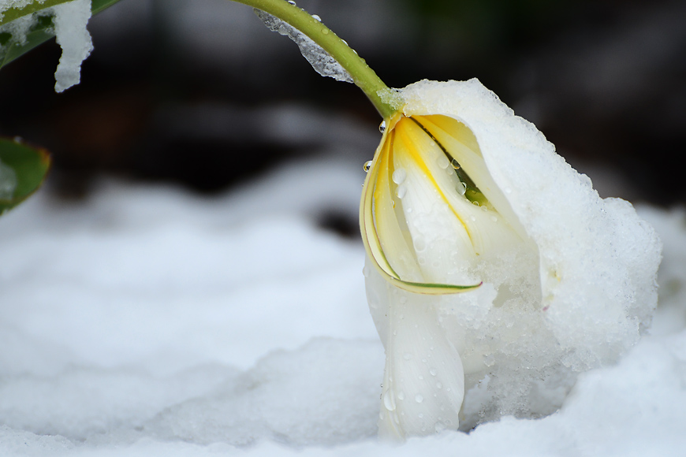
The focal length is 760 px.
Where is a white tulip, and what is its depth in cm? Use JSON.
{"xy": [505, 243], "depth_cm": 12.1}
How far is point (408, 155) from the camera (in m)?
0.126
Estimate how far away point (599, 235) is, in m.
0.122
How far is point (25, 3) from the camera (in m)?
0.125
